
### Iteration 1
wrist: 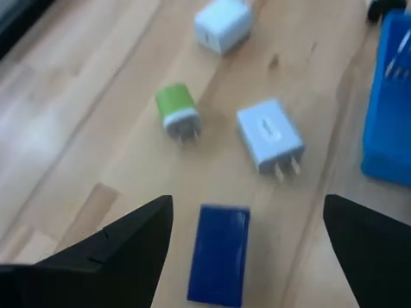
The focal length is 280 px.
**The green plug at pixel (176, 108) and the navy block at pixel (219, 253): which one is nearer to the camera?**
the navy block


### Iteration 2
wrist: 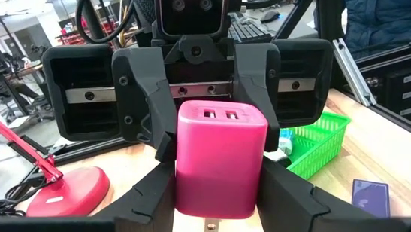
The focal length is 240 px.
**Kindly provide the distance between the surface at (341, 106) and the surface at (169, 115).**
around 0.480 metres

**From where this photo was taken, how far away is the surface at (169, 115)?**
around 0.101 metres


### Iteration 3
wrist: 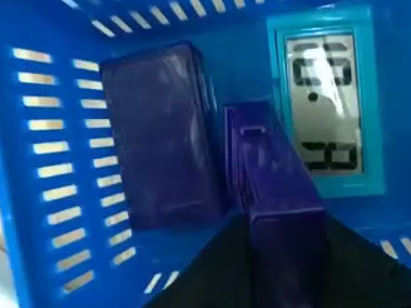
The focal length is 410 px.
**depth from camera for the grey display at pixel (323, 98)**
around 0.130 metres

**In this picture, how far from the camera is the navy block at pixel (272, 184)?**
around 0.086 metres

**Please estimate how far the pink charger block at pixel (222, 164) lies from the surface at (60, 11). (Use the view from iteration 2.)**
around 5.699 metres

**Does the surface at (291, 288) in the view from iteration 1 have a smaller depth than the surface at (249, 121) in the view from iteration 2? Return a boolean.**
false

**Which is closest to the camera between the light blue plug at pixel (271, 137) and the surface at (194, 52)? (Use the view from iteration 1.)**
the light blue plug at pixel (271, 137)

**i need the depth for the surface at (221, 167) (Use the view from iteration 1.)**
around 0.220 metres

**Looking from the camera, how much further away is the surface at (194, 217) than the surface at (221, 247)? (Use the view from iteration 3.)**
around 0.056 metres

